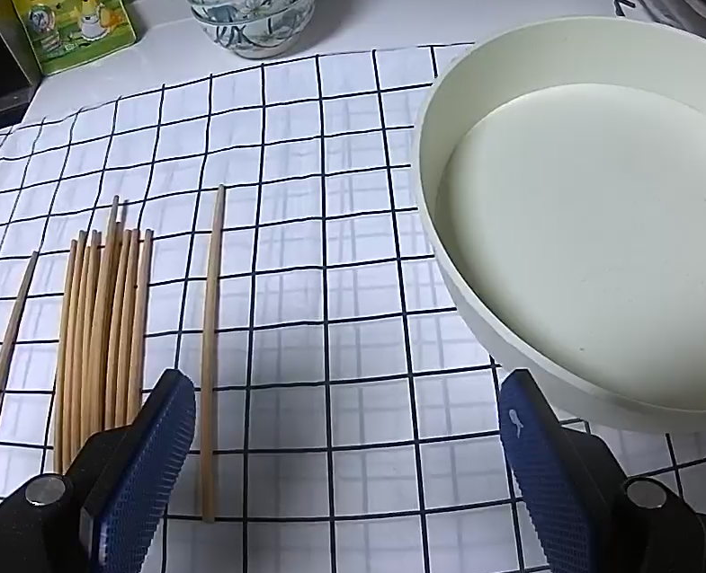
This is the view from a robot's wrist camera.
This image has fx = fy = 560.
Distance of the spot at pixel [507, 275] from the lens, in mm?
~309 mm
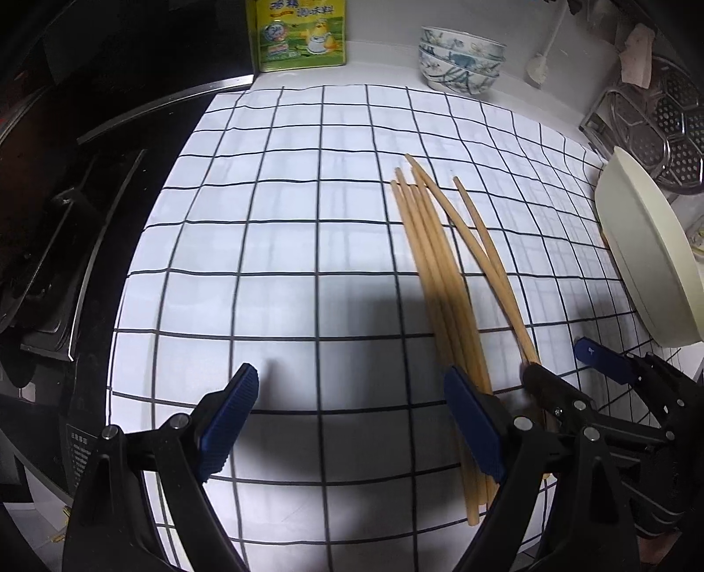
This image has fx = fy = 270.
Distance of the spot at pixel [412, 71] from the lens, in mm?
~312 mm
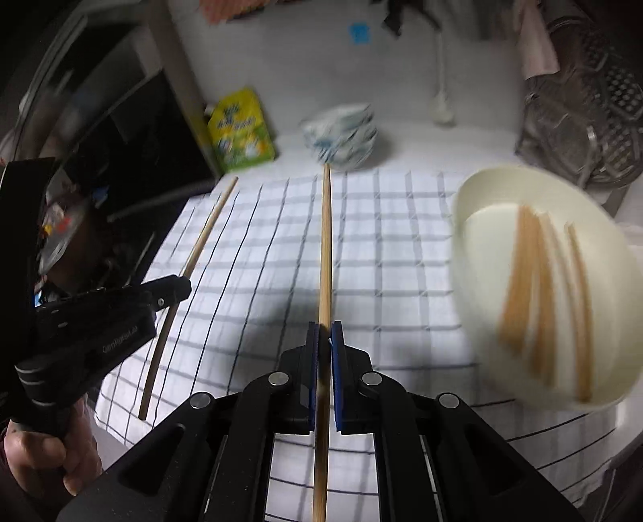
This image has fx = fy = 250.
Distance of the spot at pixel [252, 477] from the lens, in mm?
~40 mm
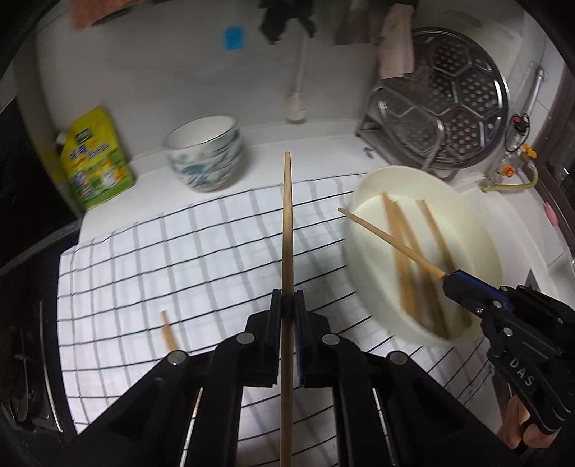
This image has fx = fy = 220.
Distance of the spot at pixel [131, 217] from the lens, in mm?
~309 mm
